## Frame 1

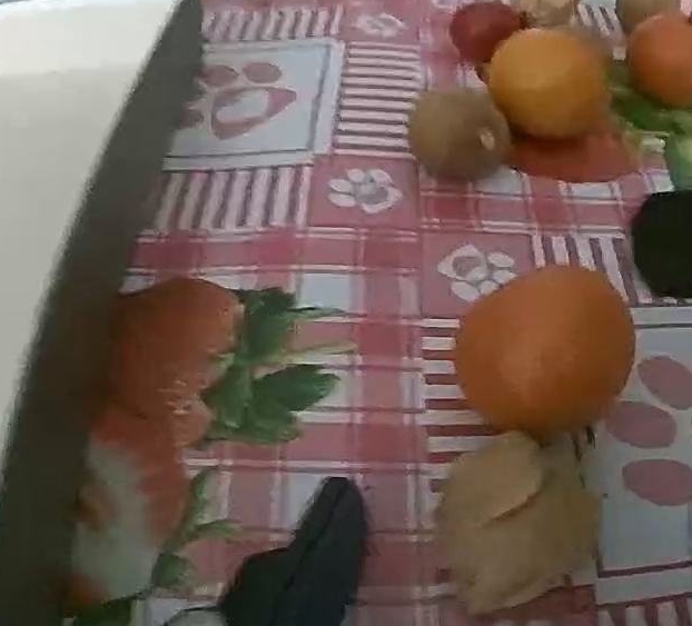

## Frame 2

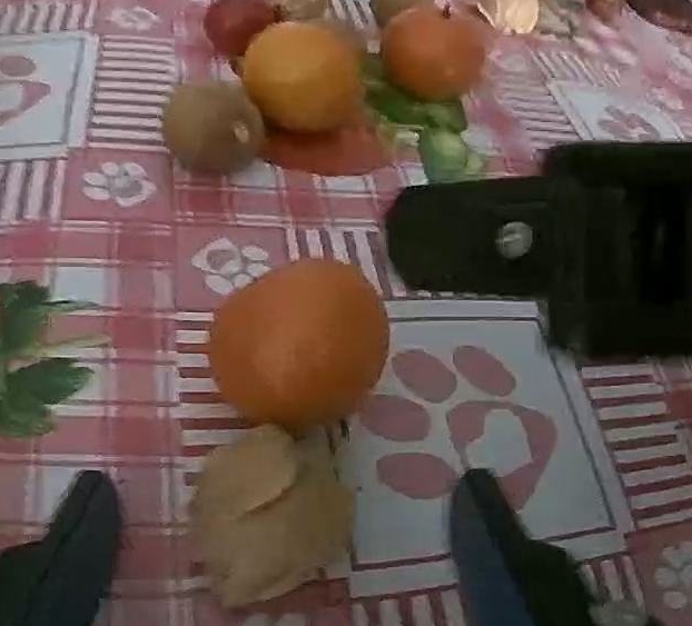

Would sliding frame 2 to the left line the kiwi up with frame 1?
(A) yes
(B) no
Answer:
(B)
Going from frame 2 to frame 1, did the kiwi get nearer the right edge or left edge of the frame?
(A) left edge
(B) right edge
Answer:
(B)
